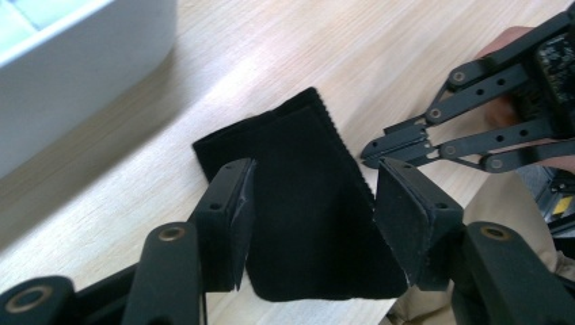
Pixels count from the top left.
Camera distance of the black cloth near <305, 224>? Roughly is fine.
17 cm
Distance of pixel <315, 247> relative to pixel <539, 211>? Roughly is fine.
33 cm
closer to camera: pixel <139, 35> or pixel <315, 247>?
pixel <139, 35>
